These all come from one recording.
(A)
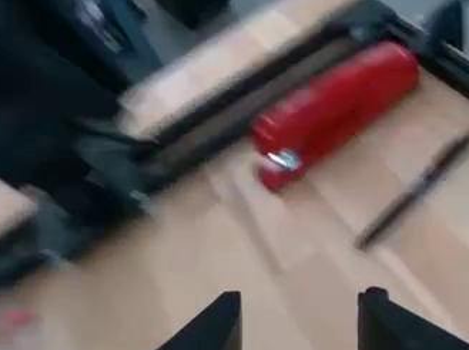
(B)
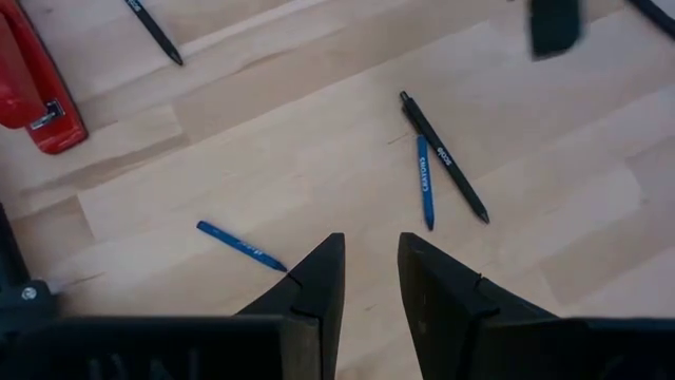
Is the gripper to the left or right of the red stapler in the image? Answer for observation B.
right
